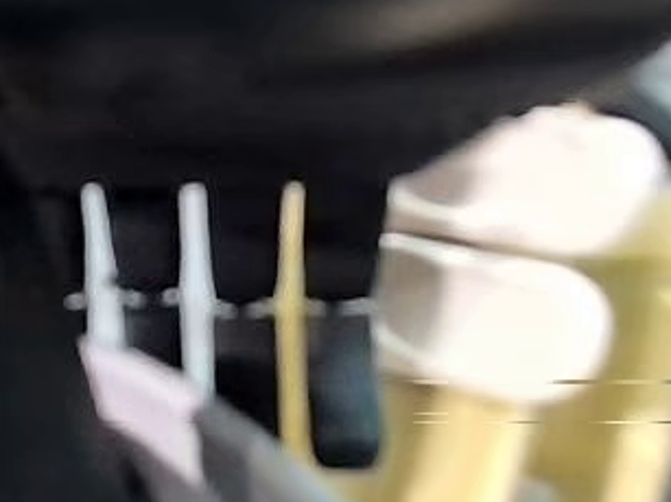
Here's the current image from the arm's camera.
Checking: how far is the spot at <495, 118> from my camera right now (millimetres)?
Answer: Depth: 67 mm.
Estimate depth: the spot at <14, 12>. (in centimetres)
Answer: Around 4.6 cm.
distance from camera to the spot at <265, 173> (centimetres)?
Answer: Close to 7.3 cm.
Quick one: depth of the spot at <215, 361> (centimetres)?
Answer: Close to 12.1 cm.
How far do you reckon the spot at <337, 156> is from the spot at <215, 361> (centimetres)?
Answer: roughly 6.3 cm
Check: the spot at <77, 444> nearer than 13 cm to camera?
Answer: yes
